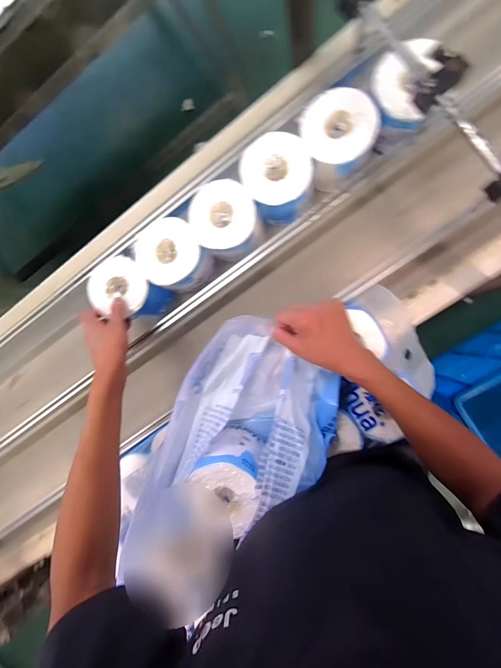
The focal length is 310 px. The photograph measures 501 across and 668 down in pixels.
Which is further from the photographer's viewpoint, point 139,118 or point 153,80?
point 139,118

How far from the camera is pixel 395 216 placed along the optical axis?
546mm

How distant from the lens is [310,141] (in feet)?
1.58

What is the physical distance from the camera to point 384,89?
47.0 cm

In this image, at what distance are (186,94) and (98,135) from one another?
630 mm

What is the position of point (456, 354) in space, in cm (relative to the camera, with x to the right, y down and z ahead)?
(91.5, 9.3, 137.9)

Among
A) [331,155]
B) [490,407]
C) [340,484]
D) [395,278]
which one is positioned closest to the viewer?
[340,484]

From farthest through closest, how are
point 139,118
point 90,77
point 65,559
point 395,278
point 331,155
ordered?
point 139,118, point 90,77, point 395,278, point 331,155, point 65,559

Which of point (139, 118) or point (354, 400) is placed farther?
point (139, 118)

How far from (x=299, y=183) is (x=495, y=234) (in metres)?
0.35

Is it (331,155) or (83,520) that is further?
(331,155)

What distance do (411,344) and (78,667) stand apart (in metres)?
0.57

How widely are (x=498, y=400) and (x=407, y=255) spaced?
4.733 feet

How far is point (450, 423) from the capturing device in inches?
15.95

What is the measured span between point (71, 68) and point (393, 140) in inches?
40.62

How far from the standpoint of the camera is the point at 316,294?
2.058ft

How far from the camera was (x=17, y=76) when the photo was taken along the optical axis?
2.899 ft

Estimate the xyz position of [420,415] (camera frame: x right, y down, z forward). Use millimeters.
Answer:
(223, 107, 405)

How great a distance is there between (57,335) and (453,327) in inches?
65.60

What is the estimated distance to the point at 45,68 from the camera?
0.91 meters

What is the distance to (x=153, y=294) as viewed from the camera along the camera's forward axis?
1.928 feet

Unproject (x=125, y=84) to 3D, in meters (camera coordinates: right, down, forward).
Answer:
(-0.740, -1.482, 1.839)

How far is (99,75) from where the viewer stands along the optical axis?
1767 mm
